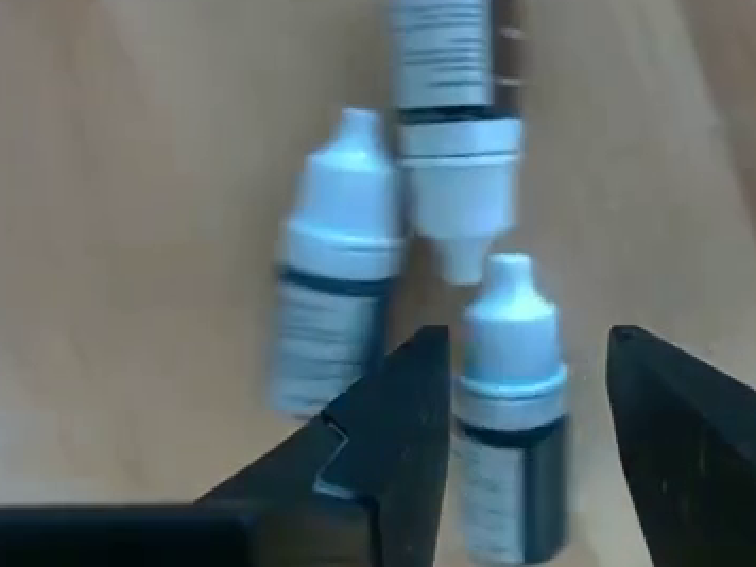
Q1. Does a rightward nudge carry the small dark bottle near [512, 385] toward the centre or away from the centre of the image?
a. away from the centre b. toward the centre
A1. a.

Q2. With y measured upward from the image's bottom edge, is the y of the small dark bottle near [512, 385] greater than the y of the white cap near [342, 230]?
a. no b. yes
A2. a.

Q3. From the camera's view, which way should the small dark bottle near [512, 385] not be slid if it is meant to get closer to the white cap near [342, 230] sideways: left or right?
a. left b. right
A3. b.

